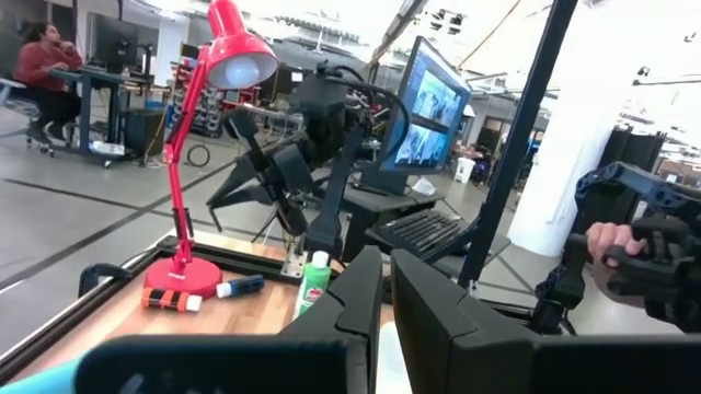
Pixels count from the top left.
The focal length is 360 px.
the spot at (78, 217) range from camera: 82in
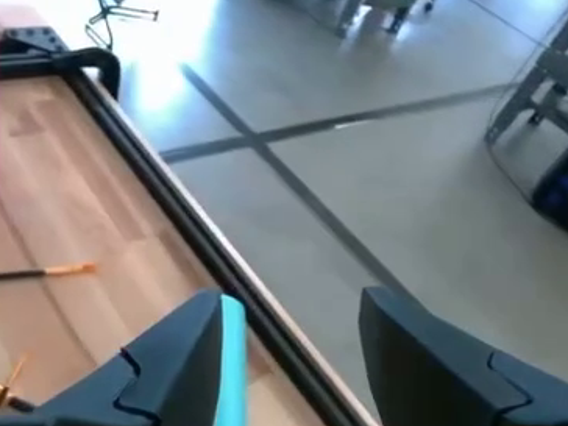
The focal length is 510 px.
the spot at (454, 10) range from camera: 174in
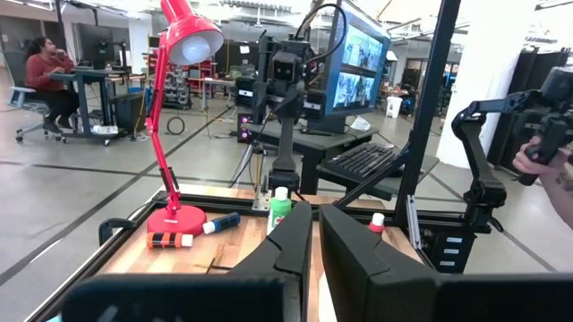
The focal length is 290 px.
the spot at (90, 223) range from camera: 72in
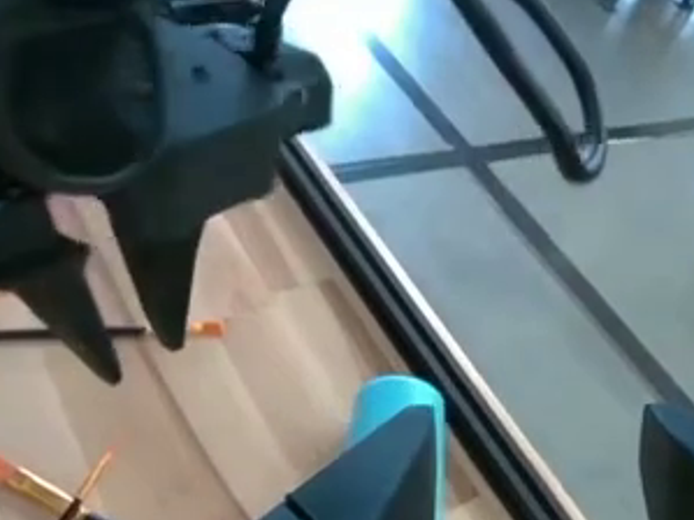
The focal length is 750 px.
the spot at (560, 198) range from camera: 82in
